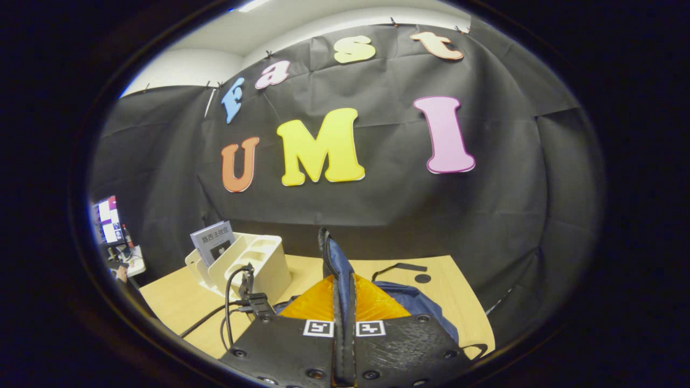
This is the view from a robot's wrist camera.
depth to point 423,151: 48 centimetres
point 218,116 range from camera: 81 centimetres
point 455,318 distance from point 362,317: 44 centimetres
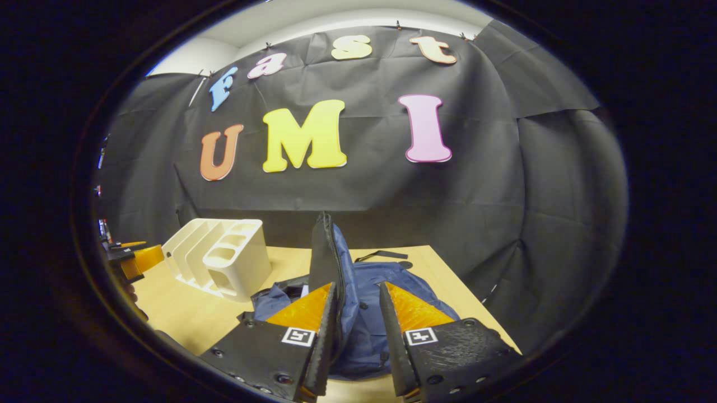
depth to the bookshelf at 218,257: 38 centimetres
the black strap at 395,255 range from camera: 66 centimetres
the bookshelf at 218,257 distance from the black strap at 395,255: 59 centimetres
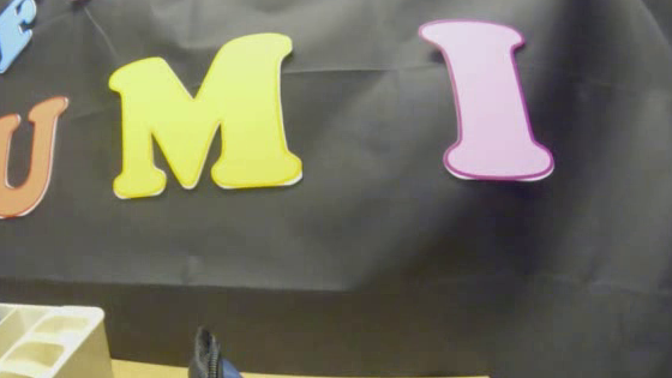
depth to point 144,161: 65 centimetres
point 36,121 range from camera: 72 centimetres
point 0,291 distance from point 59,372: 61 centimetres
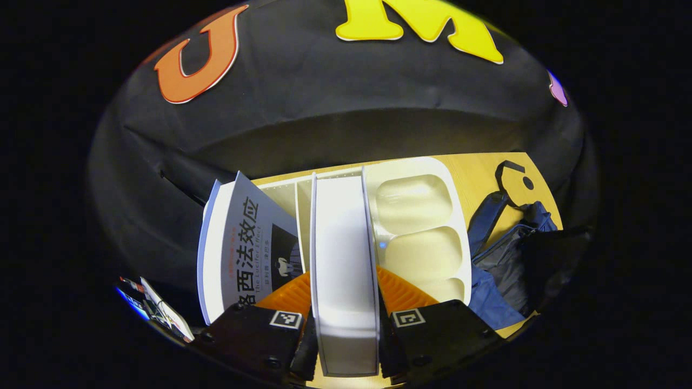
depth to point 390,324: 6 centimetres
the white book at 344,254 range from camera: 11 centimetres
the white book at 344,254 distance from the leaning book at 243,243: 8 centimetres
